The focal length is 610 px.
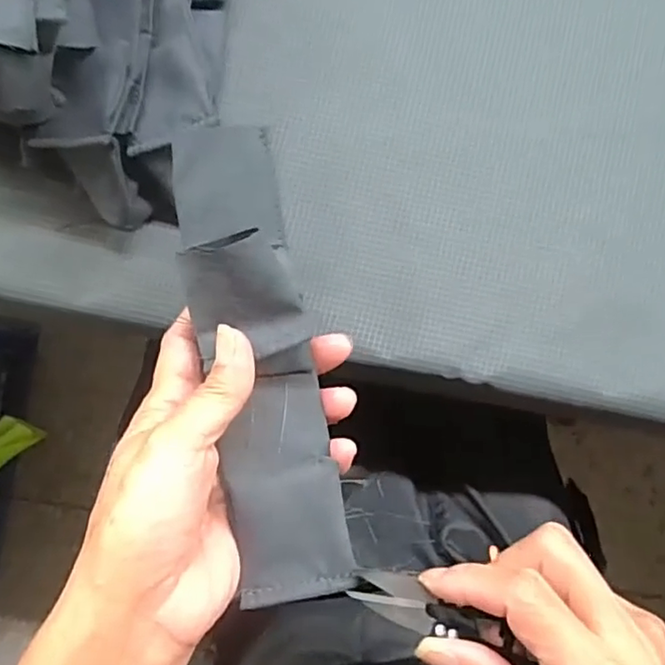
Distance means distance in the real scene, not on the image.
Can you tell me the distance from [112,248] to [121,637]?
205 mm

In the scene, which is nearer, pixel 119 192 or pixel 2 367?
pixel 119 192

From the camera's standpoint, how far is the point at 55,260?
33.1cm

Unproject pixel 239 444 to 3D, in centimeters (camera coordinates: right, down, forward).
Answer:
(-3.8, 4.6, 25.0)

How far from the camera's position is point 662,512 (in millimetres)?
1181

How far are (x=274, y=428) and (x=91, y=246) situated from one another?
162mm

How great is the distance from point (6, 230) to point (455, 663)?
0.30m

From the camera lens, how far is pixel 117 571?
0.20 meters

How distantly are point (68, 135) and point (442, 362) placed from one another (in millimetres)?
219

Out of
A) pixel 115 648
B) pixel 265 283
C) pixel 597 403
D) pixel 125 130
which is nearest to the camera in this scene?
pixel 115 648

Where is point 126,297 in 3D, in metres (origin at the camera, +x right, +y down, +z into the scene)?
(-0.111, -0.019, 0.326)

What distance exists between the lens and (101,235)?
33.7 cm

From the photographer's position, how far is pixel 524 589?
0.658 ft

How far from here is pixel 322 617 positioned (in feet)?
1.10

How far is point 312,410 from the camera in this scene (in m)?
0.26

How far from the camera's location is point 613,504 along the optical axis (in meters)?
1.21

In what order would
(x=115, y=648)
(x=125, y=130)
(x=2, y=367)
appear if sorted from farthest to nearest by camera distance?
(x=2, y=367) → (x=125, y=130) → (x=115, y=648)

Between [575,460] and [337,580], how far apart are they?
110.9 cm

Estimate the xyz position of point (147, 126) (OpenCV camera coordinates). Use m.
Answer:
(-0.091, -0.101, 0.299)

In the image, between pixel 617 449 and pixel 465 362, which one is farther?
pixel 617 449

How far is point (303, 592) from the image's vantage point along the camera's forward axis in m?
0.24

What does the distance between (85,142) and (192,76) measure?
6.0 centimetres

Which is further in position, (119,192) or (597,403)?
(597,403)
